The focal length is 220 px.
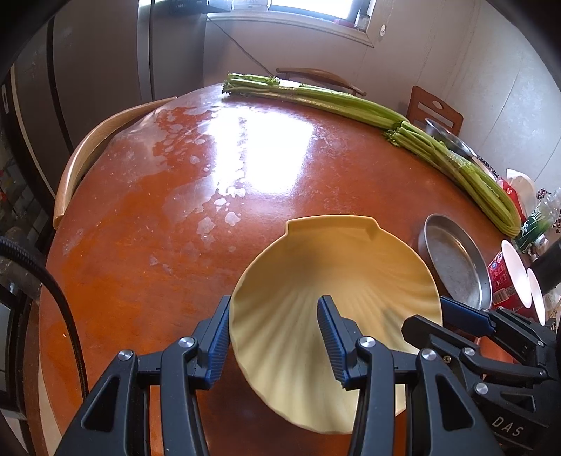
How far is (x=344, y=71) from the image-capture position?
2.842 ft

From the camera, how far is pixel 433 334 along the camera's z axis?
0.299ft

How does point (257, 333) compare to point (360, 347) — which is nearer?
point (360, 347)

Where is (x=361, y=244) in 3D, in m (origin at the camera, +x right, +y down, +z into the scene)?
(0.063, -0.001, 0.157)

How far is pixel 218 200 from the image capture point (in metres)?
0.189

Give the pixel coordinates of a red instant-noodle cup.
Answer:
[508,276]

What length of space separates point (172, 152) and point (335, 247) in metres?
0.217

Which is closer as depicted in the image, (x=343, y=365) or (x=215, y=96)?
(x=343, y=365)

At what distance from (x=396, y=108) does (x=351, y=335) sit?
1.467 m

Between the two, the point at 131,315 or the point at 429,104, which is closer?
the point at 131,315

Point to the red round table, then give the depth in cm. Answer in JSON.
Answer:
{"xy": [157, 245], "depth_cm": 15.2}

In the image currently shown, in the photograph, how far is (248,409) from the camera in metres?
0.102

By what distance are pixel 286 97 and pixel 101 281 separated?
42.9 centimetres

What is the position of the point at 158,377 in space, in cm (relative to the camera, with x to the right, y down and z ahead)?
(-4.6, 5.0, 6.1)

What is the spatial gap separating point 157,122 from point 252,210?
0.252 meters

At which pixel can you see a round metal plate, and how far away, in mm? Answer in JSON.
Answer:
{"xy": [455, 263], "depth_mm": 200}

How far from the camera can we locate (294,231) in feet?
0.484

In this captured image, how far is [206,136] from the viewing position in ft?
0.821

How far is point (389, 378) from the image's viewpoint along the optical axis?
55mm

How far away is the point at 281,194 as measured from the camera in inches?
8.13

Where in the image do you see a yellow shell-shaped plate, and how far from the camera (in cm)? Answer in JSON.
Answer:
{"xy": [333, 276], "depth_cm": 15.3}
